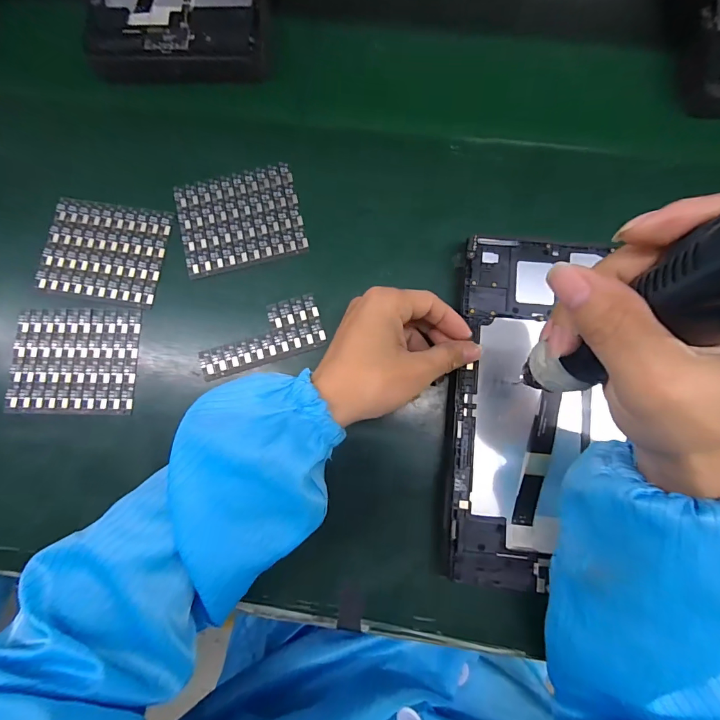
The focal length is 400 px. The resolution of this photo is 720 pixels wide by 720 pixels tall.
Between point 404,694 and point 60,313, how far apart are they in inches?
15.70

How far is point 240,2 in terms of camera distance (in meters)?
0.347

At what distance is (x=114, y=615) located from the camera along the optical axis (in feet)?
0.701

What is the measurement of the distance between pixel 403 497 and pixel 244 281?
214 millimetres

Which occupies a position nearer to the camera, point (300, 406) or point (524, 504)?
point (300, 406)

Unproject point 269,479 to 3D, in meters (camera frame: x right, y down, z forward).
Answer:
(-0.047, 0.062, 0.207)

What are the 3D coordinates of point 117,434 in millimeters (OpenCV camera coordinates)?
(-190, 58, 310)

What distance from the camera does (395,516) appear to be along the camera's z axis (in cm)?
30.5

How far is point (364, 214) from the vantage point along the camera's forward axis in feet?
1.108

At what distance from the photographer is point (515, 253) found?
0.966 ft

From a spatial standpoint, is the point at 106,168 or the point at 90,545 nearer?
the point at 90,545

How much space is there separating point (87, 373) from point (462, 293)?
0.296 meters

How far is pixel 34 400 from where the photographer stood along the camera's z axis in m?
0.309

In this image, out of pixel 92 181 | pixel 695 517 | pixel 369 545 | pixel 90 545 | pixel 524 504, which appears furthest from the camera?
pixel 92 181

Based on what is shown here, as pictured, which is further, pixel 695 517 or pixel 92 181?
pixel 92 181

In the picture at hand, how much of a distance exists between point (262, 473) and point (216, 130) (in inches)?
26.21

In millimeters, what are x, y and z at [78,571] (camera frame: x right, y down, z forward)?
(-156, 117, 220)

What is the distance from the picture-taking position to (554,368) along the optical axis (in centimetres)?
20.5

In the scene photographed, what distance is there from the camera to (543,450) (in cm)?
27.2

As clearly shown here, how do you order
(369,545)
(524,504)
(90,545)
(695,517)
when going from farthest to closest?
(369,545), (524,504), (90,545), (695,517)

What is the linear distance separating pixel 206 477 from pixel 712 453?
231mm

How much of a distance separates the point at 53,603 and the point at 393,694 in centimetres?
23.7

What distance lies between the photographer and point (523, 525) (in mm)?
267
